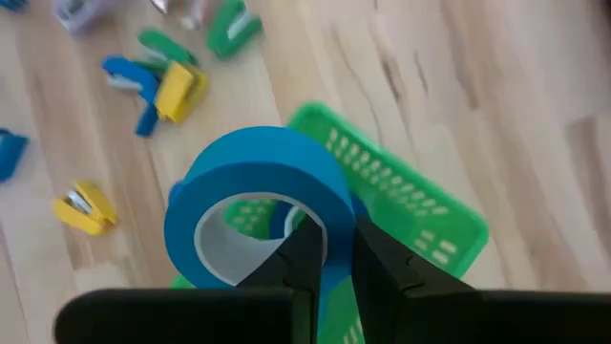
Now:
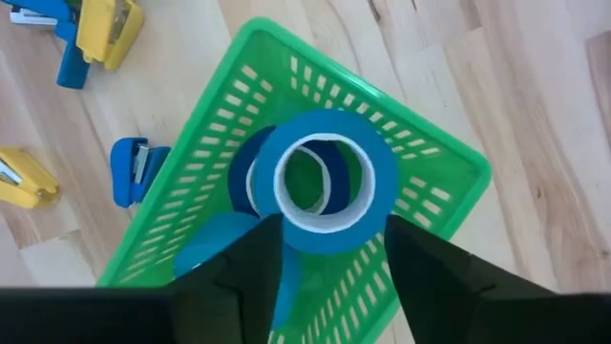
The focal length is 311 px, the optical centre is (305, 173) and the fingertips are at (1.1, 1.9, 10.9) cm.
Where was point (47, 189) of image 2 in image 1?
[109, 220]
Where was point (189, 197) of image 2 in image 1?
[242, 227]
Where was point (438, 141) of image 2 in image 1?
[445, 202]
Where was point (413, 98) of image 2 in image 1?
[423, 163]
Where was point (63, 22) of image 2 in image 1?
[146, 86]
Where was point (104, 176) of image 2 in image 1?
[157, 213]
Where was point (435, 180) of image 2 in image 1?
[443, 234]
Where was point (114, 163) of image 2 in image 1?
[171, 202]
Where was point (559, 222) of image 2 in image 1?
[552, 277]
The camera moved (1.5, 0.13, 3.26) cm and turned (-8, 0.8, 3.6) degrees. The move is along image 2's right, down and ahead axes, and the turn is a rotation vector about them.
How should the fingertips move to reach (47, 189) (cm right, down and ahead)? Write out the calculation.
Same point in image 1: (109, 220)
Lens distortion: small
Without the rotation = (109, 220) rotated by (8, -0.8, -3.6) degrees = (108, 189)
Parallax in x = 108 − 47 = 61 px
Pixels from centre = 108 − 305 = -197 px
Depth = (focal length × move right − pixels from centre × move ahead) ÷ parallax = (311 × 1.5 − (-197) × 3.26) ÷ 61 = (466.5 − (-642.22)) ÷ 61 = 1108.72 ÷ 61 = 18.2 cm
Right of the camera ≈ -15.3 cm
Down from the camera ≈ 1.0 cm
From the fingertips = (right, down, depth) − fingertips = (-15.3, 1.0, 18.2) − (1.1, 1.9, 10.9) = (-16.4, -0.9, 7.3) cm
Between the fingers? no
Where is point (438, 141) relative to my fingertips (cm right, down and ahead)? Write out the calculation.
Same point in image 1: (445, 202)
Lens distortion: small
Without the rotation = (445, 202) rotated by (8, -0.8, -3.6) degrees = (440, 150)
Parallax in y = 150 − 141 = 9 px, too small to triangulate
Estimated depth ≈ 11.9 cm
Right of the camera = (x − centre x) × depth ÷ focal length = (438 − 305) × 11.9 ÷ 311 = 5.1 cm
Down from the camera = (y − centre y) × depth ÷ focal length = (141 − 173) × 11.9 ÷ 311 = -1.2 cm
From the fingertips = (right, down, depth) − fingertips = (5.1, -1.2, 11.9) − (1.1, 1.9, 10.9) = (4.0, -3.1, 1.0) cm
Between the fingers? no
